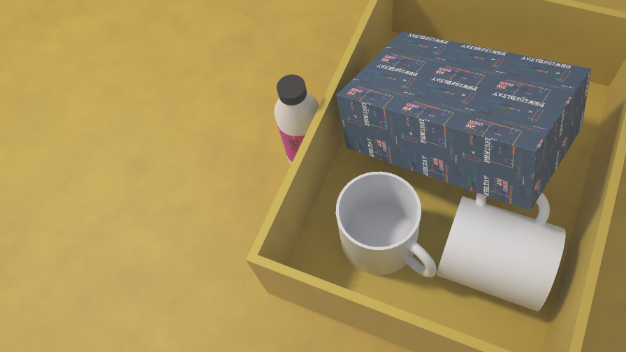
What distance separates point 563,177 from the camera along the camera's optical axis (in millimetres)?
684

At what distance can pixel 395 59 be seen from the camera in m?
0.64

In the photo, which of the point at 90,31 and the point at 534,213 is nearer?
the point at 534,213

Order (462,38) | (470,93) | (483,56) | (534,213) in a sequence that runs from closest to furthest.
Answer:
1. (470,93)
2. (483,56)
3. (534,213)
4. (462,38)

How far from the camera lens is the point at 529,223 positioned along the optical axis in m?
0.58

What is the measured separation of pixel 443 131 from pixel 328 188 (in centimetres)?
19.9

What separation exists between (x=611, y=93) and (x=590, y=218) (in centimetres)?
19.5

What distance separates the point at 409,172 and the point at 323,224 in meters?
0.12

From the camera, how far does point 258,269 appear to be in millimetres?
571

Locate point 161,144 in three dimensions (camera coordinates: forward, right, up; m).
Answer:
(0.766, -0.198, 0.040)

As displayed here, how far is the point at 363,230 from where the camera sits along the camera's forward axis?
0.68 metres

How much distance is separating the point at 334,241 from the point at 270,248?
0.371ft

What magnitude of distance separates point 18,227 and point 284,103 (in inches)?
15.08

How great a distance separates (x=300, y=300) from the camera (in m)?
0.63

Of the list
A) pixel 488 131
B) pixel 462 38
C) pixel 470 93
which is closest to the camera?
pixel 488 131

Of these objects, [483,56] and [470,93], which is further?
[483,56]

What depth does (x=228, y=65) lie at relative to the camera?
2.663ft

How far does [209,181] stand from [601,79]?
1.644ft

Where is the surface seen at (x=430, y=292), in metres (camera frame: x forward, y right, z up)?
(0.641, 0.128, -0.127)

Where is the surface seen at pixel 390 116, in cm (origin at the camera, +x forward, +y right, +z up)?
(58.2, 7.6, 5.9)

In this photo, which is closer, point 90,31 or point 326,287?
point 326,287

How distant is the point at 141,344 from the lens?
2.143 feet

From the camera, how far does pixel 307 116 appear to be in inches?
24.74
